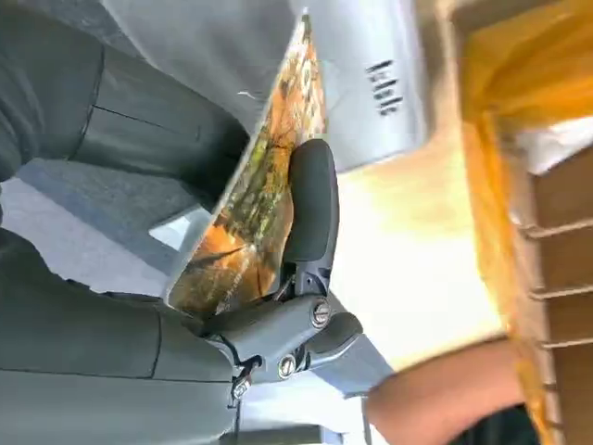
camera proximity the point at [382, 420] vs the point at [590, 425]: The point at [590, 425]
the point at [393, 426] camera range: 51.2 cm
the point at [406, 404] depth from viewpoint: 51.1 cm
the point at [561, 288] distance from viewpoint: 14.7 cm
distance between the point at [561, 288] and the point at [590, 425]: 10.4 cm
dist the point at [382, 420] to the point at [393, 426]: 1.6 cm
